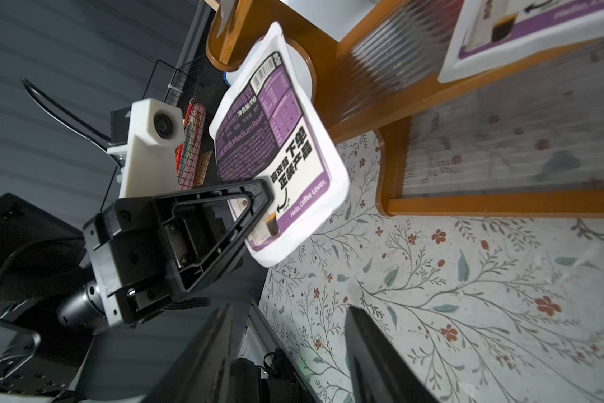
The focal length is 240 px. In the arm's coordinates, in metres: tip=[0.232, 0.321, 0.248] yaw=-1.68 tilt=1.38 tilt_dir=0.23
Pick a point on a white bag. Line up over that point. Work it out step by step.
White bag: at (267, 131)
Where the gripper would land: (556, 368)
Gap right in the picture ≈ 0.006 m, ignoring height (the point only appears left of the landing spot because of the viewpoint)
Gap up in the picture ≈ 0.092 m
Picture right, in the arm's axes = (cos(yaw), sin(yaw)) = (cos(-1.68), sin(-1.68)) = (-0.109, -0.994)
Picture up, in the arm's axes = (-sin(yaw), cos(yaw)) = (0.994, -0.109)
Move = gap right * picture right + gap up * picture up = 0.006 * (-0.109, -0.994) + 0.092 * (0.994, -0.109) = (0.091, -0.016) m
New position = tip + move = (0.232, 0.321) + (0.091, -0.016) = (0.323, 0.305) m
Distance to move = sqrt(0.091^2 + (-0.016)^2) = 0.092 m
Lined up to begin with (within 0.02 m)? 0.092 >= 0.02, so no
